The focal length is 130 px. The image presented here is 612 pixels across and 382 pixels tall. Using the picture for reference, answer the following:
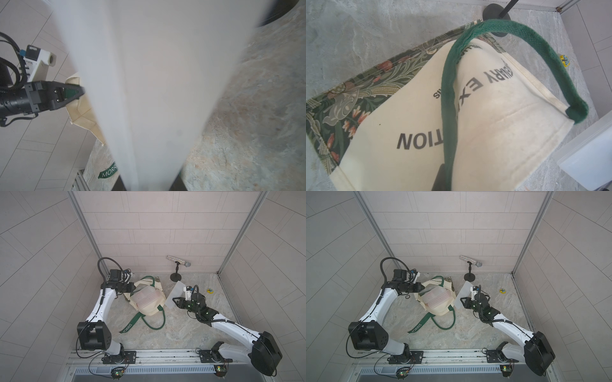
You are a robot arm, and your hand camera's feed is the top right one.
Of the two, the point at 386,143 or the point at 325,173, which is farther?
the point at 325,173

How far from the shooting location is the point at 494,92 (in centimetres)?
7.9

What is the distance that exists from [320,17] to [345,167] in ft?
0.985

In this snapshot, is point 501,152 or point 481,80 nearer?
point 501,152

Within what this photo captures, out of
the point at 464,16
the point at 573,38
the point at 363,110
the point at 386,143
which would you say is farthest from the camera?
the point at 573,38

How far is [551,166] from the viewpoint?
43.2 cm

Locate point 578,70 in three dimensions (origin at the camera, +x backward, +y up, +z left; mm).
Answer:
(-636, 112, -562)

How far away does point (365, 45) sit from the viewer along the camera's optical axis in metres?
0.275

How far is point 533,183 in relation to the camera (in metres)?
0.391

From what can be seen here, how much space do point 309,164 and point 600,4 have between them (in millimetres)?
1074

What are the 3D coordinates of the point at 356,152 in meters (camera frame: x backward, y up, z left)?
(-0.139, -0.060, 0.115)

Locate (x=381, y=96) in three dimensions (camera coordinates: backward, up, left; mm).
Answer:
(-181, -2, 112)

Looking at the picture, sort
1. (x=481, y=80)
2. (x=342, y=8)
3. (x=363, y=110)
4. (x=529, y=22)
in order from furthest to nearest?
(x=529, y=22), (x=342, y=8), (x=363, y=110), (x=481, y=80)

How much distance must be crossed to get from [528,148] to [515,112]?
18 mm

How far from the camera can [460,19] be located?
1.308 feet

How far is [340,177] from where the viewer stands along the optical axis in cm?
13.3

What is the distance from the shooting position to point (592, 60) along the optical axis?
66.3 centimetres

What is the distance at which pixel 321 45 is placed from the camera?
24.2cm

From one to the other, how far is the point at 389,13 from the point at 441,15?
0.139 metres

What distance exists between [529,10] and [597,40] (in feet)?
1.187

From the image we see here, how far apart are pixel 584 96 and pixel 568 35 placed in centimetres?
32.6

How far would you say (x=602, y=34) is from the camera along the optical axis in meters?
0.616

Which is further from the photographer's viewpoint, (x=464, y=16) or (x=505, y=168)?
(x=464, y=16)
